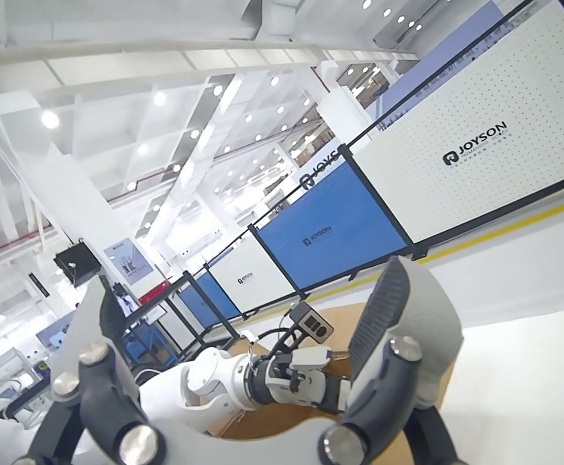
The camera sees the spot at [367, 254] at a depth of 2.83 metres.
Between the spot at [515, 210] and the spot at [530, 287], the nearer to the camera turns out to be the spot at [530, 287].
From the viewpoint of this photo, the spot at [407, 293] is 0.08 metres away.
In this photo, of the spot at [106, 331] and the spot at [370, 438], the more distant one is the spot at [106, 331].
The camera is separated from the spot at [193, 73] by 3.68 metres.
